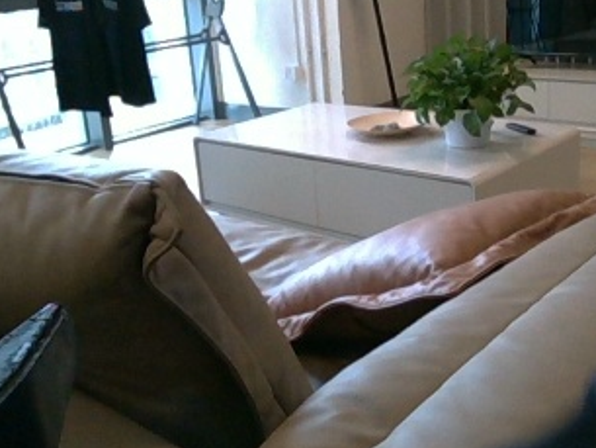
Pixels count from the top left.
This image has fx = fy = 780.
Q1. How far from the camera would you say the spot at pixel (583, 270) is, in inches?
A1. Roughly 32.1 in.

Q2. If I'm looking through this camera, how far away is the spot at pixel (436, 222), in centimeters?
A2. Around 114.7 cm.

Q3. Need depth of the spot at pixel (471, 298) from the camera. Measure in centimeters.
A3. Its depth is about 80.0 cm.

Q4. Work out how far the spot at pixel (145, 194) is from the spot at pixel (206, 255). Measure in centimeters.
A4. Best guess: 7.9 cm.

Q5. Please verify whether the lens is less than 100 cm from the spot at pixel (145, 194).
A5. Yes

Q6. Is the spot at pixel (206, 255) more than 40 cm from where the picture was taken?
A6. Yes

